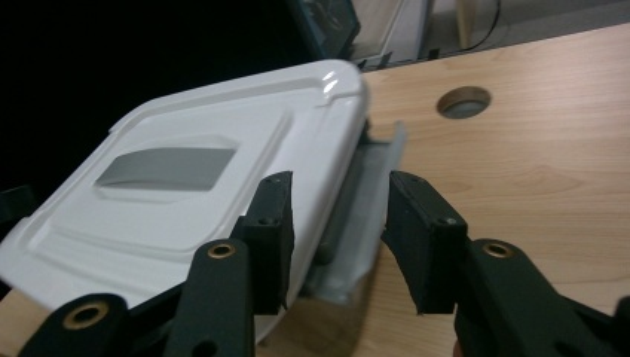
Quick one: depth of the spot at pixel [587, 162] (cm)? 22.2 cm.
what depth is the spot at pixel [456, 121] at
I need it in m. 0.301 m.
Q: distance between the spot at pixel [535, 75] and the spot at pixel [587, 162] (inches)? 4.5 in.
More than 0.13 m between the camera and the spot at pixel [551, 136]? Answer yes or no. Yes.
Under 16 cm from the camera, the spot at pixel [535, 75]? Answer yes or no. No.
